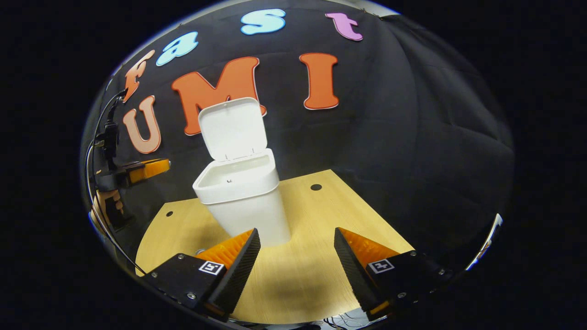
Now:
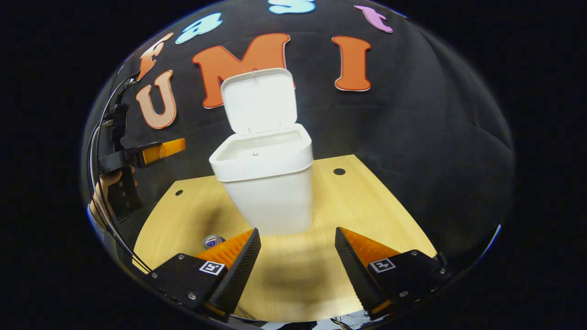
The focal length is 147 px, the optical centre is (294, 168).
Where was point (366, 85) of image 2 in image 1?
[334, 101]
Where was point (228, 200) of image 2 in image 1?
[213, 220]
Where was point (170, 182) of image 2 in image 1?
[160, 204]
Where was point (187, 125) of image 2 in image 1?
[171, 150]
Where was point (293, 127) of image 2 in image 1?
[264, 152]
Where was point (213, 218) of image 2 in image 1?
[203, 235]
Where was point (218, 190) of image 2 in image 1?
[204, 211]
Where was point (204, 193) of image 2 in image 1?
[193, 214]
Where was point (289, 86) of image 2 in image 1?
[257, 114]
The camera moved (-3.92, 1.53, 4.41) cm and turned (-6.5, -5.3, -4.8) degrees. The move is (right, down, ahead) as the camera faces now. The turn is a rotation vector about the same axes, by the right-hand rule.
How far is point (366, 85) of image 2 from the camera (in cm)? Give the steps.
Same point in image 1: (334, 101)
Lens distortion: too large to triangulate
Depth by eye ≈ 43.7 cm
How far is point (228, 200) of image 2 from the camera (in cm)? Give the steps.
Same point in image 1: (213, 220)
Lens distortion: too large to triangulate
Depth by eye ≈ 53.3 cm
